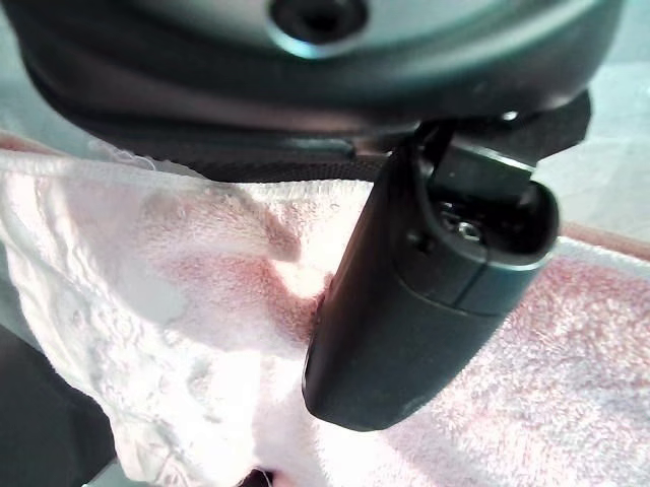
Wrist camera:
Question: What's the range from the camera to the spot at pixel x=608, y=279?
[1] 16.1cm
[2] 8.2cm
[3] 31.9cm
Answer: 2

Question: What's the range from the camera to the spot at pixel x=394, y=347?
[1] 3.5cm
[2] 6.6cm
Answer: 2

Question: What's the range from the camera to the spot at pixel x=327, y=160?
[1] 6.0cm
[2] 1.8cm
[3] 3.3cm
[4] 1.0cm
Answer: 1

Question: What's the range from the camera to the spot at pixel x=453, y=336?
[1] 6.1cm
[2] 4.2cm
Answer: 1

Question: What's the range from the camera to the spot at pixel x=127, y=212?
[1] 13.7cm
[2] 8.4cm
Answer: 1

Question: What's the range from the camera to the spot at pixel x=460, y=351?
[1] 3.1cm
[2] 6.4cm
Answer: 2

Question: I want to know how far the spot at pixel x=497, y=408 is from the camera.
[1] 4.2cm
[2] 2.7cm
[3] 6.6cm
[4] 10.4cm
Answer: 4

